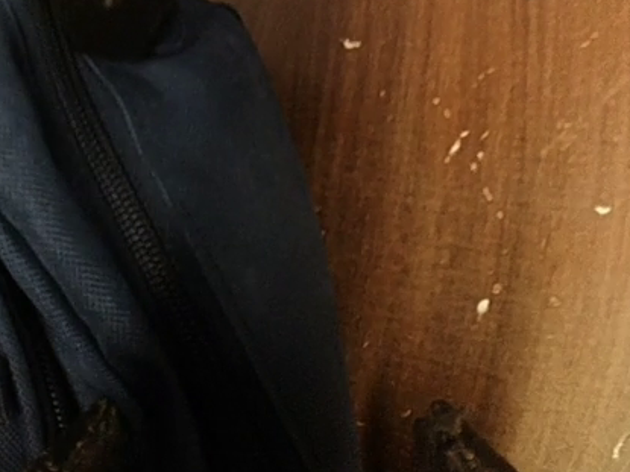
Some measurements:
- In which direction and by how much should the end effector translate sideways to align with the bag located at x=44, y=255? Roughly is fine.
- From here, 4cm to the left.
